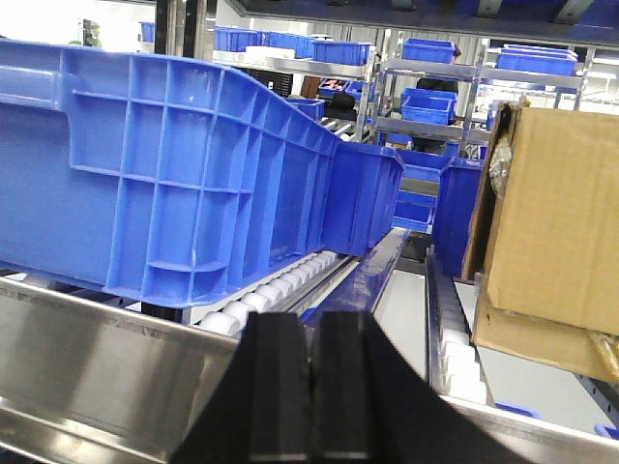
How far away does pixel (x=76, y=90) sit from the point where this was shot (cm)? 33.7
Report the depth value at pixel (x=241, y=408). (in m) 0.079
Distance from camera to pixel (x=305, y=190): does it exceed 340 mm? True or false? True
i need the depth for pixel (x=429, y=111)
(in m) 2.704
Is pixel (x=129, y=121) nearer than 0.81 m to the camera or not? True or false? True
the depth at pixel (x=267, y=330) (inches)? 4.0
